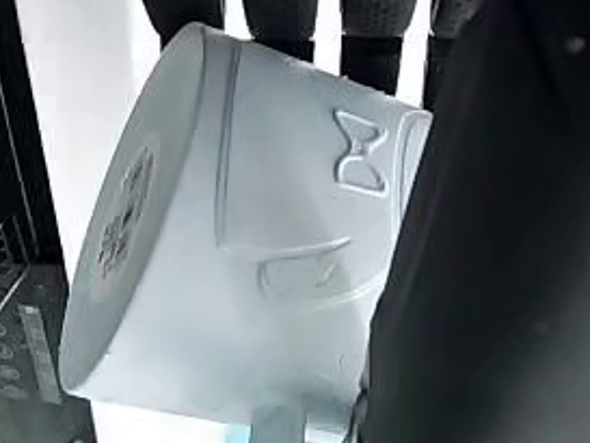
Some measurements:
Input: please estimate depth for the spot at pixel (x=295, y=325)
Use metres. Answer in JSON.
Output: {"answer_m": 0.103}
Input: Find the distance between the spot at pixel (x=351, y=307) and the camera. Use metres. Answer in JSON.
Output: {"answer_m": 0.104}
Input: Has the spot at pixel (x=405, y=409) got more than 0.05 m of space between it and the camera? Answer in JSON.
Output: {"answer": true}
Input: In this picture, how far from the camera is the spot at pixel (x=303, y=158)? Use metres. Answer in JSON.
Output: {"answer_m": 0.103}
Input: which one is more distant the spot at pixel (x=372, y=383) or the spot at pixel (x=383, y=199)
Answer in JSON.
Output: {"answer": "spot at pixel (x=383, y=199)"}
Input: What's the depth of the spot at pixel (x=331, y=109) in this frame? Use metres. Answer in JSON.
Output: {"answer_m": 0.107}
